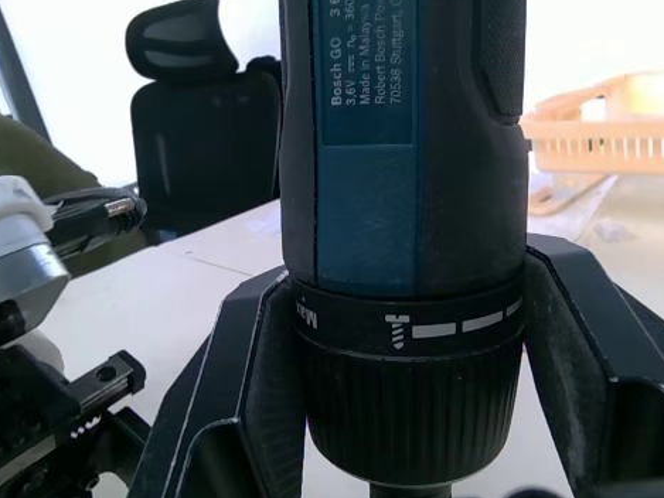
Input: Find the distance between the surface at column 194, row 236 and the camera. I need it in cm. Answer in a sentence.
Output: The surface at column 194, row 236 is at a depth of 68.2 cm.
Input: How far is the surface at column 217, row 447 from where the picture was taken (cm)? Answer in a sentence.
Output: Measured from the camera, the surface at column 217, row 447 is 6.2 cm away.
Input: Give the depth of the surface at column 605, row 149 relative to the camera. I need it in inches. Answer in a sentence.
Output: The depth of the surface at column 605, row 149 is 16.7 in.
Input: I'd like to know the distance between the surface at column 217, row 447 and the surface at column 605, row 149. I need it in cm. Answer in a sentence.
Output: The distance separating the surface at column 217, row 447 and the surface at column 605, row 149 is roughly 43.8 cm.
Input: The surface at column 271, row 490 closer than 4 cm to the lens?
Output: no
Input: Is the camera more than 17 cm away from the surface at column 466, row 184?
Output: no
